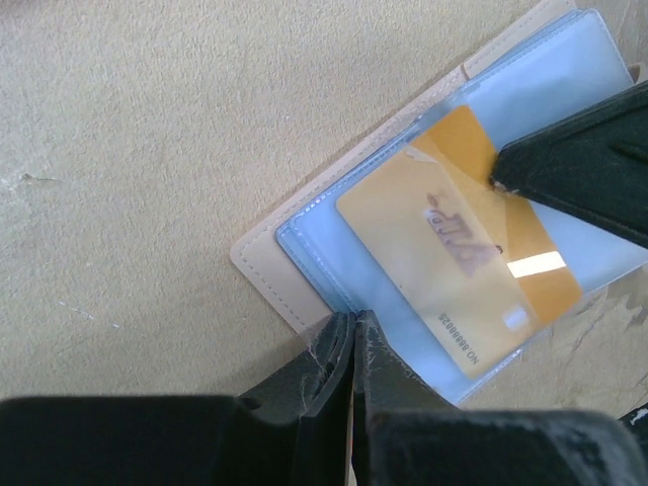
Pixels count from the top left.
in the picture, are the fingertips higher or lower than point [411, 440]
Higher
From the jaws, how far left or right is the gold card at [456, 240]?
Right 3.4cm
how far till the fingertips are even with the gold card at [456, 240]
2.0cm
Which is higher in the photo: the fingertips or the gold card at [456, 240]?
The gold card at [456, 240]
